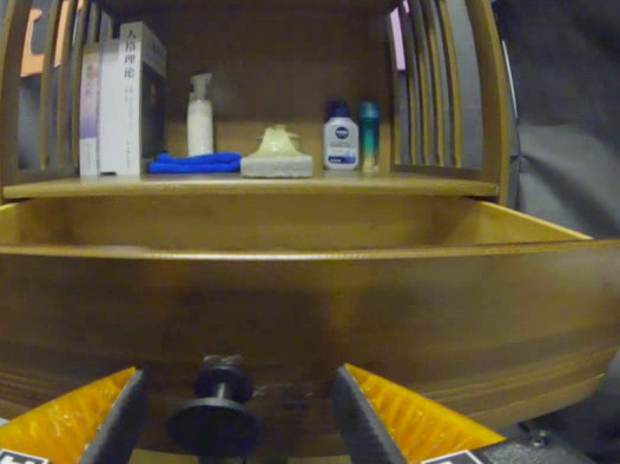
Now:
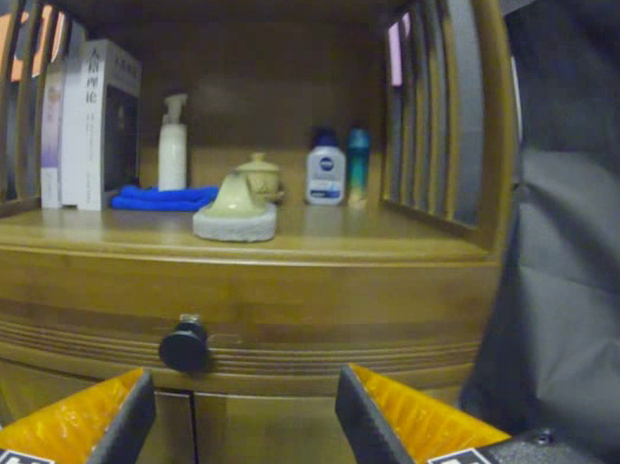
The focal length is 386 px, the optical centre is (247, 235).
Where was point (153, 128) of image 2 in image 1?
[180, 105]
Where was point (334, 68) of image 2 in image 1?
[341, 49]
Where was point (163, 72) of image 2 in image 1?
[185, 55]
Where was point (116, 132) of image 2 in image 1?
[149, 106]
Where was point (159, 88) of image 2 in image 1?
[183, 70]
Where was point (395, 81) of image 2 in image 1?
[399, 61]
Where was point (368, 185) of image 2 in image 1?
[380, 152]
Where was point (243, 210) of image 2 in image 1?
[285, 153]
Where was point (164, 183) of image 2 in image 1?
[194, 151]
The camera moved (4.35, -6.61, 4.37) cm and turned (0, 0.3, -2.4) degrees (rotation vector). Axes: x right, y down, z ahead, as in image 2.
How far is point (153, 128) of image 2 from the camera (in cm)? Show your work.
In image 1: (180, 105)
Lens distortion: too large to triangulate
Estimated depth ≈ 61.9 cm
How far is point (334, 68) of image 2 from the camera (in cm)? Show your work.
In image 1: (341, 49)
Lens distortion: too large to triangulate
Estimated depth ≈ 58.7 cm
